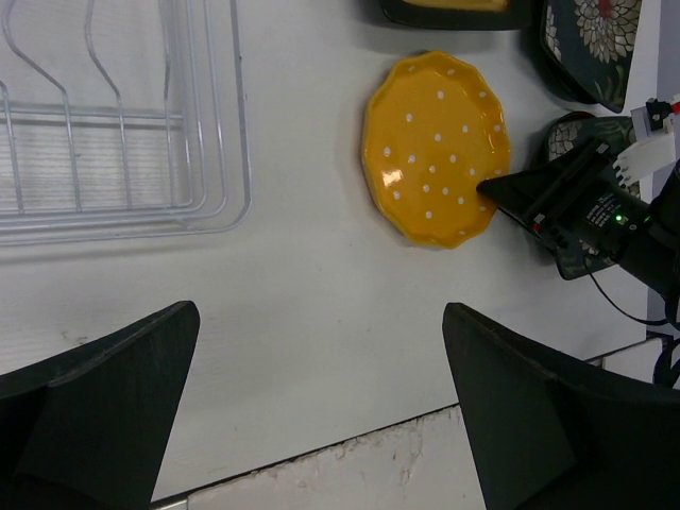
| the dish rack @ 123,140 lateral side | Left |
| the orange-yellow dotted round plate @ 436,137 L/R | Right |
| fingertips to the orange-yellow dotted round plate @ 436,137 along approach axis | 289 mm |
